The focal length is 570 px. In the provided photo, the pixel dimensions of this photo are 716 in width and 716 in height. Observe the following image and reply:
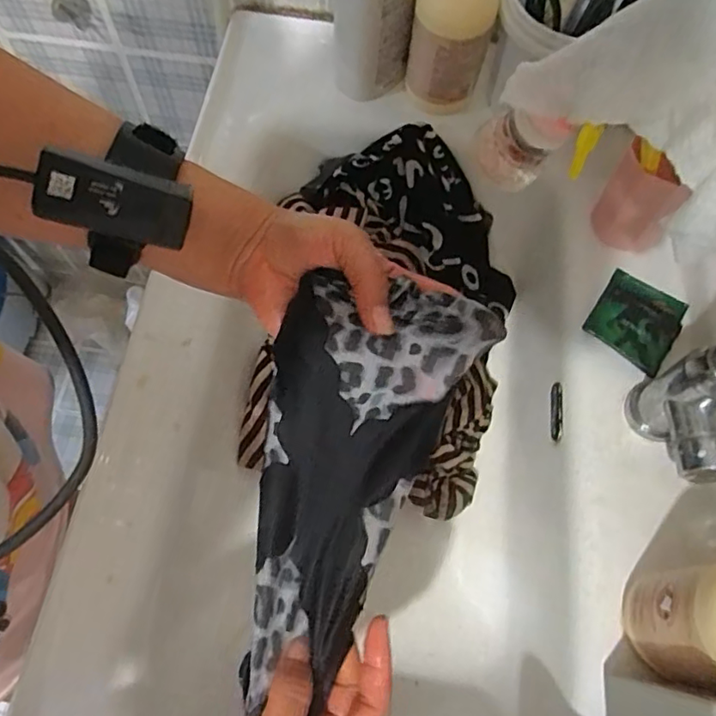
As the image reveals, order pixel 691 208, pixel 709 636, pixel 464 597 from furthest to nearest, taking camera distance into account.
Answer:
pixel 464 597 > pixel 709 636 > pixel 691 208

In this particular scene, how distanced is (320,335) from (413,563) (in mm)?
328

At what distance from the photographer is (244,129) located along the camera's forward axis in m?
0.62

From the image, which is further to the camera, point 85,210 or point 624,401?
point 624,401

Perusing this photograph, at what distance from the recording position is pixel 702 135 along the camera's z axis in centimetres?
22.5

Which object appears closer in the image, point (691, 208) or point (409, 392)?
point (691, 208)

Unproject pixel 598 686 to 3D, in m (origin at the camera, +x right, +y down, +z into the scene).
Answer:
(0.162, 0.220, 0.380)

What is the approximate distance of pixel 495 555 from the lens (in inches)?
21.06

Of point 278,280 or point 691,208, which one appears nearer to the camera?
point 691,208

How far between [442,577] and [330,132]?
465 millimetres

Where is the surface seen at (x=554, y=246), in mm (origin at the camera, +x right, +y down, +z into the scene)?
(209, -118, 603)

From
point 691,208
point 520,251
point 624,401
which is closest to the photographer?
point 691,208

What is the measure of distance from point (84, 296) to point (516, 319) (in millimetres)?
983

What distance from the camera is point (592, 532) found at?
42.4 cm

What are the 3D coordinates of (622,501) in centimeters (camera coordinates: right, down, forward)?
(20.0, 10.9, 42.8)

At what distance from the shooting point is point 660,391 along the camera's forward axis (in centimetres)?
42.0

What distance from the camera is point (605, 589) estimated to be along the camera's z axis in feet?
1.32

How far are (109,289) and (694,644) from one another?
122.9 centimetres

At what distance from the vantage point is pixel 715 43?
0.679 feet

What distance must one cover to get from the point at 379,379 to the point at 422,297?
0.05 meters

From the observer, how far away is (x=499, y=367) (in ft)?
2.07

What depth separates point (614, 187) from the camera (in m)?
0.48

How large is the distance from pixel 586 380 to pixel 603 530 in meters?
0.12
